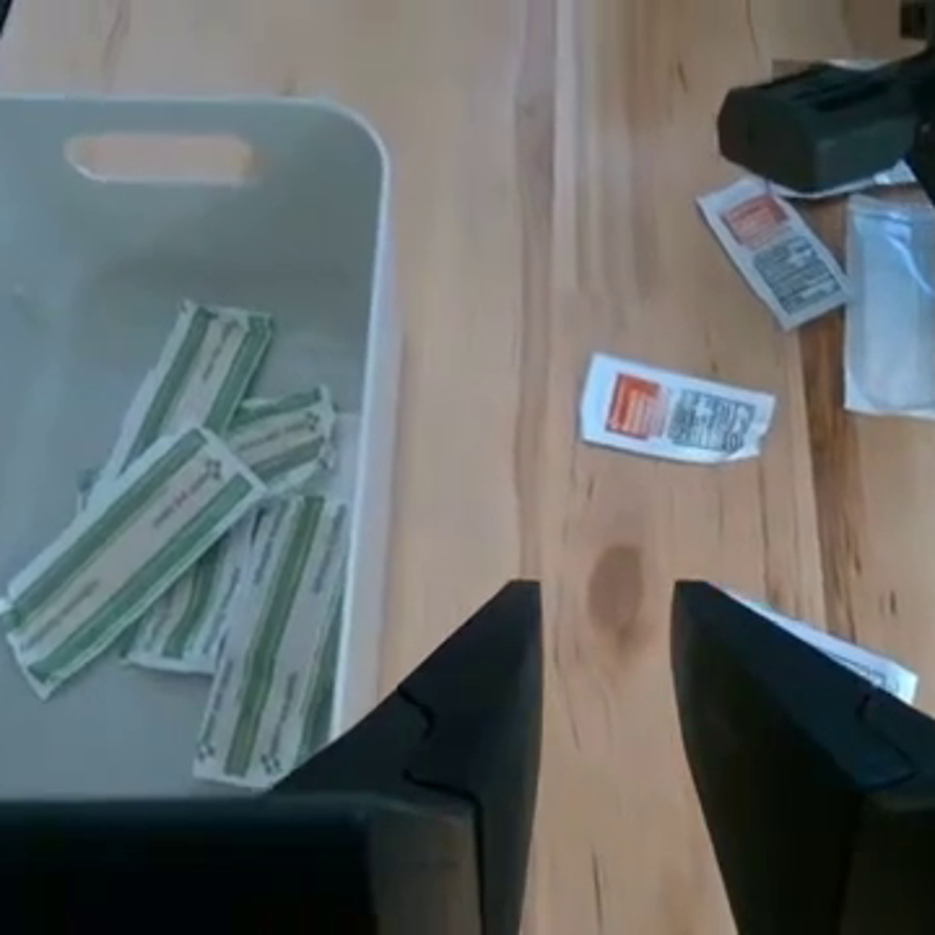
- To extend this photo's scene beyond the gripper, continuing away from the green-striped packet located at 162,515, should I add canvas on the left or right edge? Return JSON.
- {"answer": "right"}
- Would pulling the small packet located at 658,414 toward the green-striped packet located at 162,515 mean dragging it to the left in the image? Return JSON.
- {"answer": "yes"}
